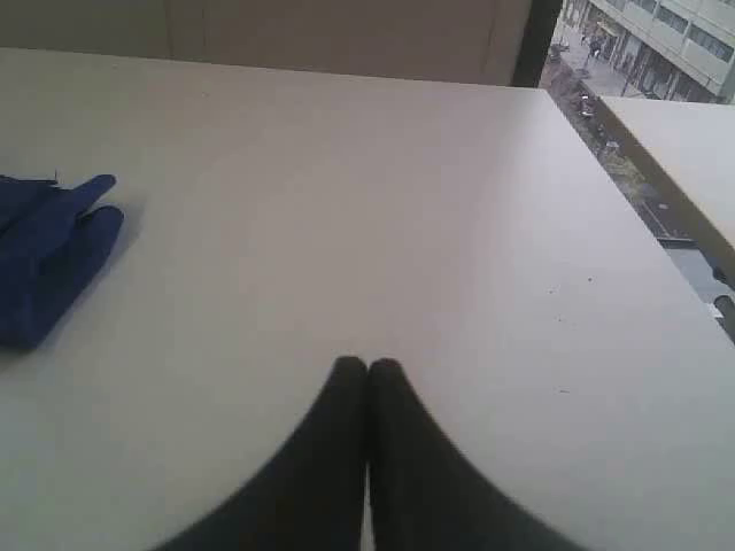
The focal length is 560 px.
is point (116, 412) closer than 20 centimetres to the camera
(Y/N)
N

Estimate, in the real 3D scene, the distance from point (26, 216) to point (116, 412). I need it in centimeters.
17.8

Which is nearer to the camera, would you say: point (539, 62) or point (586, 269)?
point (586, 269)

